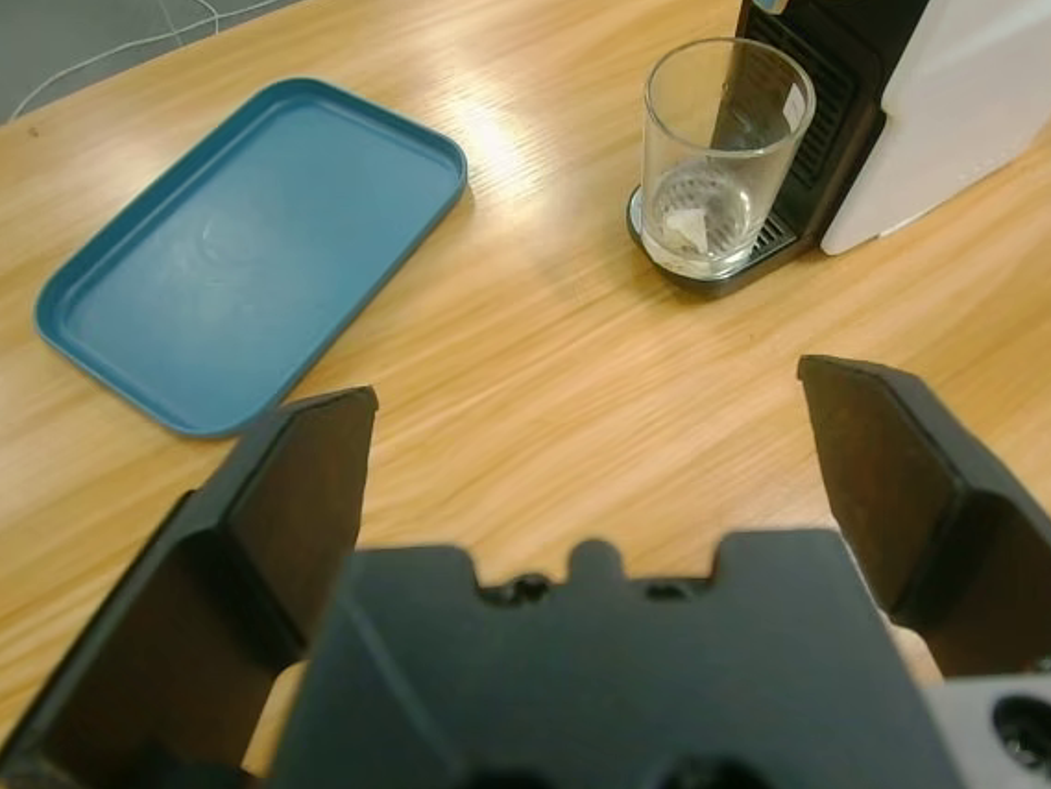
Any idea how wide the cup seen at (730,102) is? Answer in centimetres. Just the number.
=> 6.8
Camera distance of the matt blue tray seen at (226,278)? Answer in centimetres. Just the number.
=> 32.6
